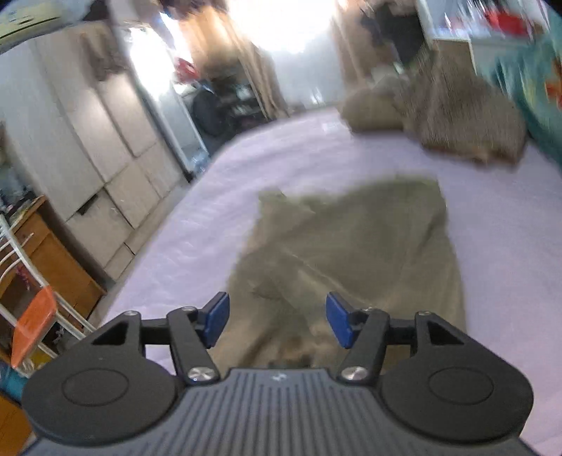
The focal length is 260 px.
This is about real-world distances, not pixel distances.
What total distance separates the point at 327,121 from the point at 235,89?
226.2cm

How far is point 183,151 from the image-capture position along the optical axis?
1.940m

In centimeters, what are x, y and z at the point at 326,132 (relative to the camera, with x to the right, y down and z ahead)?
(9.4, -19.8, 48.3)

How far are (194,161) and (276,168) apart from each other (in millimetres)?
1831

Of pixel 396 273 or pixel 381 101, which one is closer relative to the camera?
pixel 396 273

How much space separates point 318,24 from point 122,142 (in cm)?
219.5

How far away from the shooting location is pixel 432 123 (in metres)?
0.368

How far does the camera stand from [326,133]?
479 millimetres

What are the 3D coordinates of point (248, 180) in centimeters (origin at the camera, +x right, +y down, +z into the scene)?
(-4.9, -8.7, 42.4)

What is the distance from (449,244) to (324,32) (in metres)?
2.803

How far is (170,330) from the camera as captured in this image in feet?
0.254

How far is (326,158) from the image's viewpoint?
0.412 metres

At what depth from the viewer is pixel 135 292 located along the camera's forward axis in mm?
311

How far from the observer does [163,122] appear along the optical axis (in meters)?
1.694

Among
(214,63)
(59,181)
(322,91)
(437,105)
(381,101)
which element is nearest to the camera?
(437,105)

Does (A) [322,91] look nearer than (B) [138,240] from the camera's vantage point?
No

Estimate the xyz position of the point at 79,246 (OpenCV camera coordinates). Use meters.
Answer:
(-1.159, 0.074, 1.200)

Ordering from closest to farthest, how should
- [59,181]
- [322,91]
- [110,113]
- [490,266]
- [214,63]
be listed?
[490,266] < [59,181] < [110,113] < [214,63] < [322,91]

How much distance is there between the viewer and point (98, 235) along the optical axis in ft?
4.321

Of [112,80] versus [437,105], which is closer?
[437,105]

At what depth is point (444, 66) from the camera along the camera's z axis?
32.2 centimetres

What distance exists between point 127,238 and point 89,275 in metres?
0.358

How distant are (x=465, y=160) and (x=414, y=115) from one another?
5.60 inches
